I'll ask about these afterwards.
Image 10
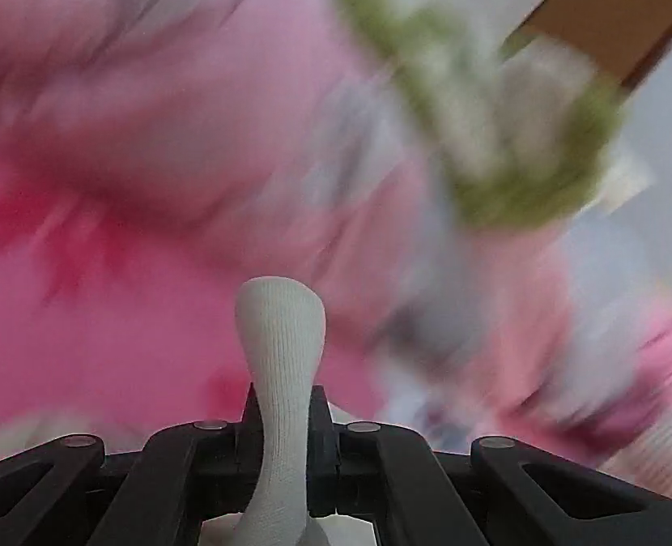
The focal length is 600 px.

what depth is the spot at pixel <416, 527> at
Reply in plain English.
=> Approximately 0.070m.
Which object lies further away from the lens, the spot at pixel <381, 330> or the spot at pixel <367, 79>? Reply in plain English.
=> Looks like the spot at pixel <381, 330>.
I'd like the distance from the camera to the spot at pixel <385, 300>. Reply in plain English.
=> Its depth is about 0.508m.
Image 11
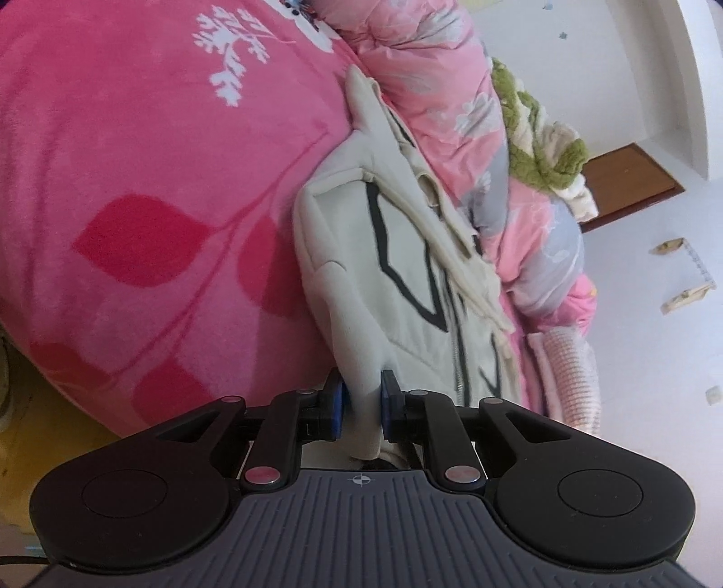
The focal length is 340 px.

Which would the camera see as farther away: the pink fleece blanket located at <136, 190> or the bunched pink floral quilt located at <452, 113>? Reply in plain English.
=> That's the bunched pink floral quilt.
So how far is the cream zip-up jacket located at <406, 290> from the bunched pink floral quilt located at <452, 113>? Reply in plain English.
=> Best guess: 0.430m.
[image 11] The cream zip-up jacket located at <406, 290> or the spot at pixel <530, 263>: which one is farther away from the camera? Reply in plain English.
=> The spot at pixel <530, 263> is more distant.
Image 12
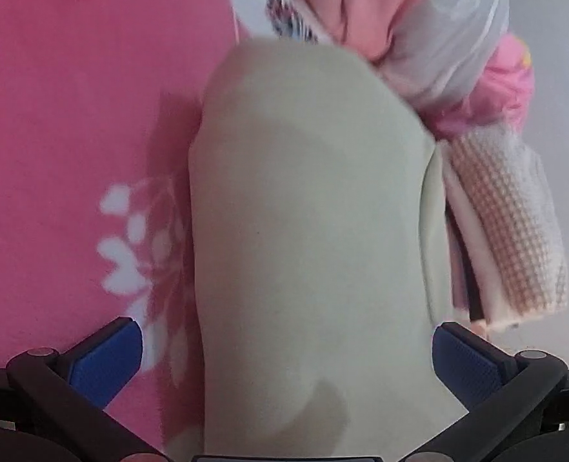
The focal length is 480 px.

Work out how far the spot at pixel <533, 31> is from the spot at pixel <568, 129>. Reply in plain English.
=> It comes to 0.466m.
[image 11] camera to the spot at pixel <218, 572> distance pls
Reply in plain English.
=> Roughly 0.035m.
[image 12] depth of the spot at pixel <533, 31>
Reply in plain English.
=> About 1.647m from the camera.
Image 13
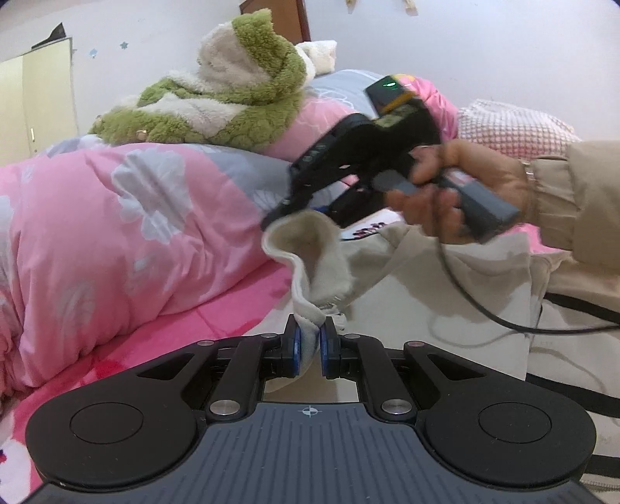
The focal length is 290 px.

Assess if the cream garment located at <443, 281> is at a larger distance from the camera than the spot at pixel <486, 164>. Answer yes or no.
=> Yes.
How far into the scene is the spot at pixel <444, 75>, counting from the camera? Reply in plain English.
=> Maybe 1.221m.
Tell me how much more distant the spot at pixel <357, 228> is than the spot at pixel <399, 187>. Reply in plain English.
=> Around 0.231m, I think.
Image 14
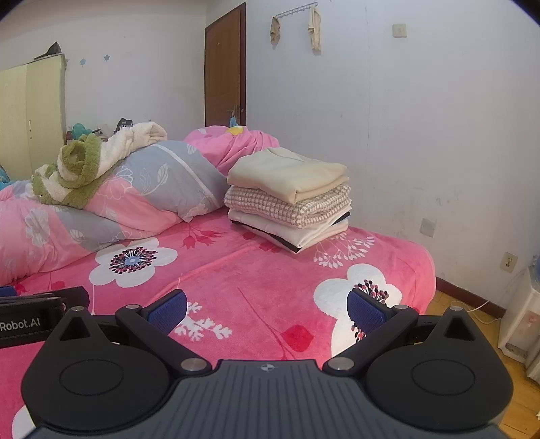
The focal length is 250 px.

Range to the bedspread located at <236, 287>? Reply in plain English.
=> It's about 0.500m away.
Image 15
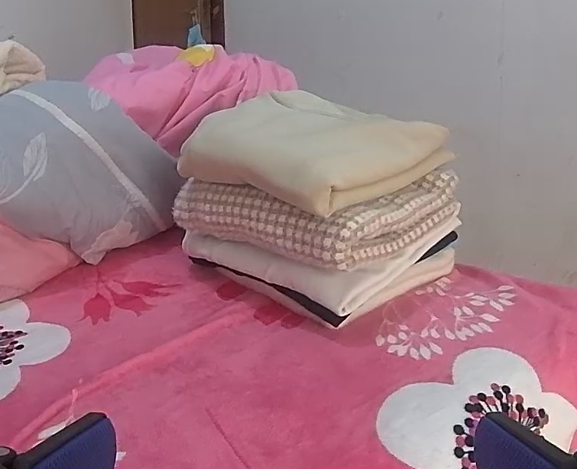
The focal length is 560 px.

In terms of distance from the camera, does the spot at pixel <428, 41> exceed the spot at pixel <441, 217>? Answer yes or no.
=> Yes.
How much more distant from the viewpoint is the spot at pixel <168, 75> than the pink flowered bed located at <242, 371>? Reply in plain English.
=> Looks like 0.311m.
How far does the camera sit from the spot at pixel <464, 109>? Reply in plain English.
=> 1.466m from the camera.
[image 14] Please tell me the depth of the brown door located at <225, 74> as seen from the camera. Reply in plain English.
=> Roughly 2.126m.
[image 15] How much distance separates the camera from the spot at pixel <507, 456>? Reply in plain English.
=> Approximately 0.113m.
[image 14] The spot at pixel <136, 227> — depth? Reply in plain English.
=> Roughly 0.656m from the viewpoint.
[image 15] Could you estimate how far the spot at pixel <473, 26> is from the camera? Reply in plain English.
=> It's 1.372m away.
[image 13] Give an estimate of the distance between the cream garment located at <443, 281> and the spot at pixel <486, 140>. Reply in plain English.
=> 0.422m or so.
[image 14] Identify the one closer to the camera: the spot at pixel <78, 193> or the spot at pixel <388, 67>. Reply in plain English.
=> The spot at pixel <78, 193> is nearer the lens.
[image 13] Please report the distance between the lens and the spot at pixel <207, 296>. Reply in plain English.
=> About 0.301m.
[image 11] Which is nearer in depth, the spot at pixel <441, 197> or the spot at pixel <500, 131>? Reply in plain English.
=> The closer one is the spot at pixel <441, 197>.
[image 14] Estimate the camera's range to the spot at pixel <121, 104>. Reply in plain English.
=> I'd say 2.025m.
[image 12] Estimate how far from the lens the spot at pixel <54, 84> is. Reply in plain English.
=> It's roughly 0.163m from the lens.
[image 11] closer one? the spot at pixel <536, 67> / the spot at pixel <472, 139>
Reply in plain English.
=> The spot at pixel <472, 139> is closer to the camera.
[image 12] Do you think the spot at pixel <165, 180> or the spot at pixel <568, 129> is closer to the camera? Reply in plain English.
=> I'd say the spot at pixel <165, 180>.
